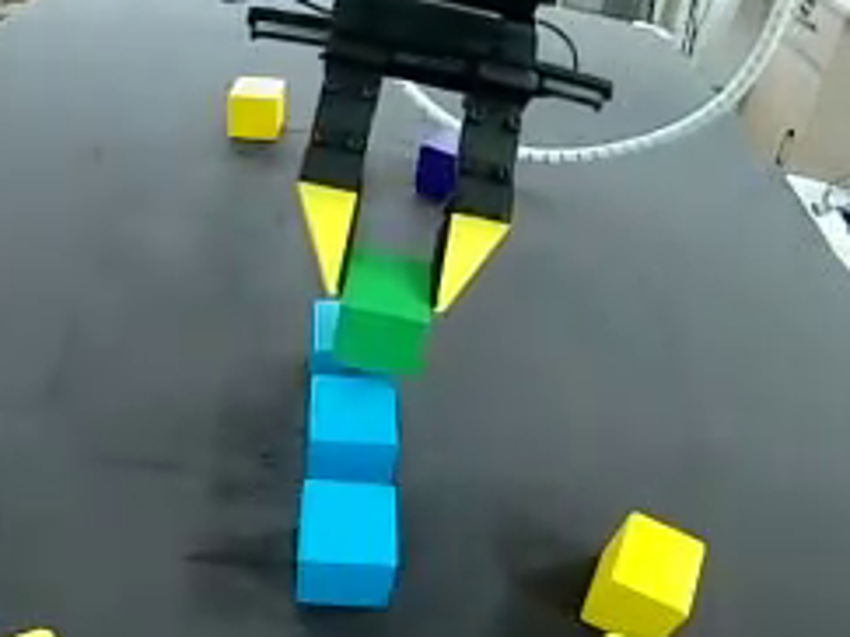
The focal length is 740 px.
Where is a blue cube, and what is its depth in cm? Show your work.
Location: (348, 519)
Edges: (348, 484), (348, 603)
Span in pixels = 603 - 484 = 119 px
Physical span ≈ 3.8 cm
Distance = focal length · physical span / span in pixels = 740 · 3.8 / 119 = 23.6 cm
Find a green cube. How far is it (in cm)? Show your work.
Location: (386, 288)
Edges: (376, 373), (394, 255)
Span in pixels = √((394 - 376)² + (373 - 255)²) = 119 px
Physical span ≈ 4.2 cm
Distance = focal length · physical span / span in pixels = 740 · 4.2 / 119 = 26.1 cm
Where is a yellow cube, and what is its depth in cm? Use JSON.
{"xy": [652, 561], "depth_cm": 22.0}
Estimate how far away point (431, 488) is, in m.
0.272
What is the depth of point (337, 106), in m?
0.244
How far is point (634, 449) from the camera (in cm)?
29.3
